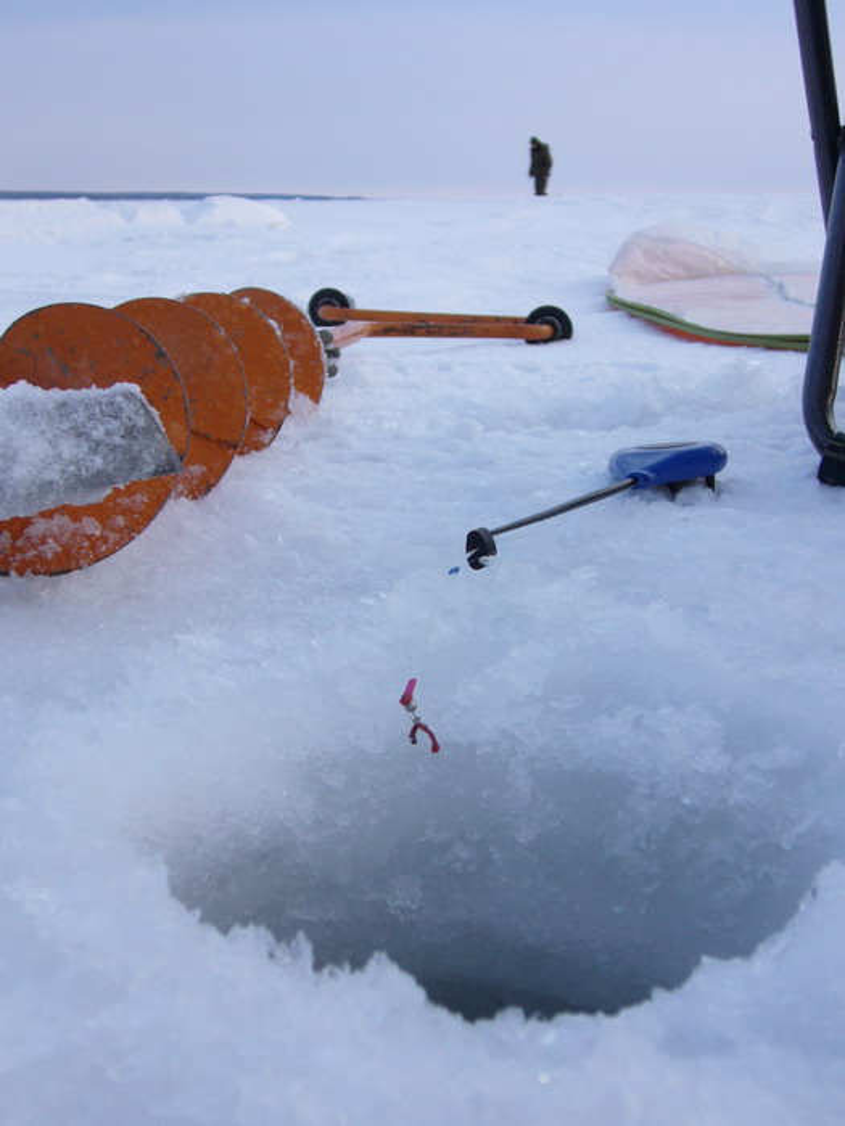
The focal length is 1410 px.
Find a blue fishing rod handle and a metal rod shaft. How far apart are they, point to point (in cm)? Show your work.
Blue fishing rod handle: pixel (667, 464), depth ≈ 98.8 cm
Metal rod shaft: pixel (568, 505), depth ≈ 90.9 cm
Difference across the image ≈ 8.4 cm
Depth difference = 98.8 − 90.9 = 7.9 cm
Distance = √(difference across the image² + depth difference²) = √(8.4² + 7.9²) = 11.5 cm
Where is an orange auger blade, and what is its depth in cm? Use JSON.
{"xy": [200, 385], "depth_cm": 102.9}
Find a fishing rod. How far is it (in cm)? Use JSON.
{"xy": [623, 475], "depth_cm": 101.2}
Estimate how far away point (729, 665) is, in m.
0.778
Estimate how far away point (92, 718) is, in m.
0.746
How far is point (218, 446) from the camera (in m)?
1.017
